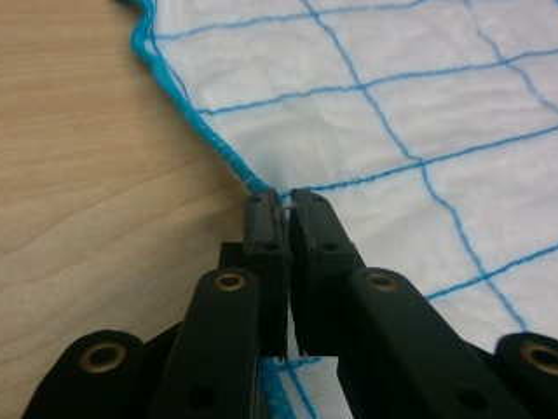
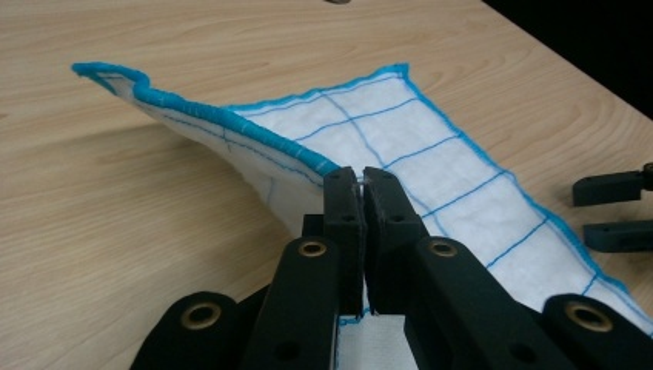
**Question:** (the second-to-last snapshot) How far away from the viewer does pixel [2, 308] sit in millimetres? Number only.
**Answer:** 91

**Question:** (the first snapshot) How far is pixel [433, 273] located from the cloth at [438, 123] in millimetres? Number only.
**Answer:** 74

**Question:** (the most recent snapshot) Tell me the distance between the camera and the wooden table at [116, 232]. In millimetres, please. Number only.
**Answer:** 168

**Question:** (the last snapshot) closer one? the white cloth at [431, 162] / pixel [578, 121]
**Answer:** white cloth at [431, 162]

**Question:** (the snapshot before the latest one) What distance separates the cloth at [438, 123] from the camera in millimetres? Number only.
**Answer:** 173

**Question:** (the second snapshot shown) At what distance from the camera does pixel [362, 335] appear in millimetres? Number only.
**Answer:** 165

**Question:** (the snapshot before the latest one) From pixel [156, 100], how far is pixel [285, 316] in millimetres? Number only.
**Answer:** 96

